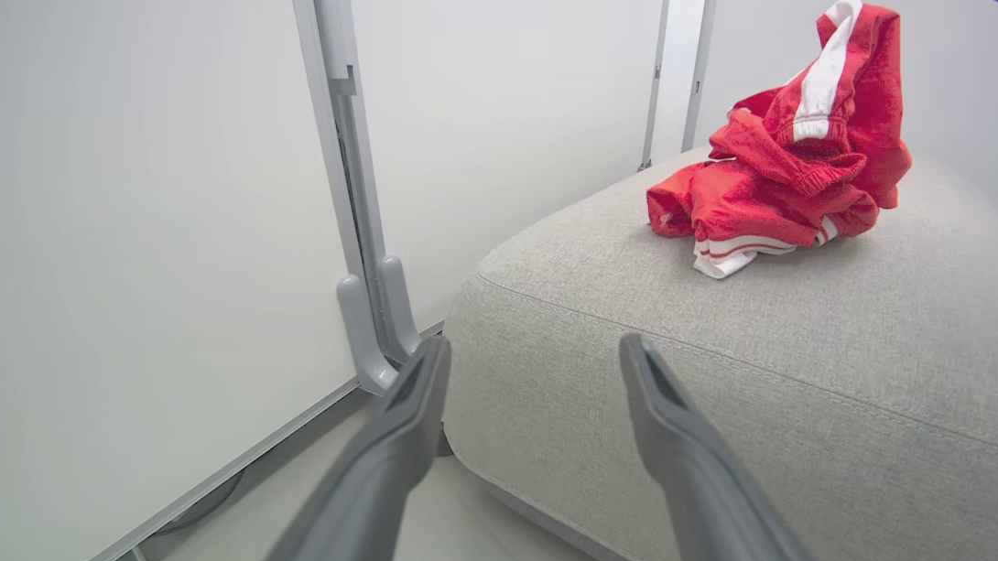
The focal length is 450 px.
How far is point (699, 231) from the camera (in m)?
0.346
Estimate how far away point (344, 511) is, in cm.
6.6
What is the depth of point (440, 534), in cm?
55.3
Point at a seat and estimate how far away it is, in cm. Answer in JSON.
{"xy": [786, 384], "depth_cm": 28.8}
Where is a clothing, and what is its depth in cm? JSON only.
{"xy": [778, 182], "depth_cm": 34.4}
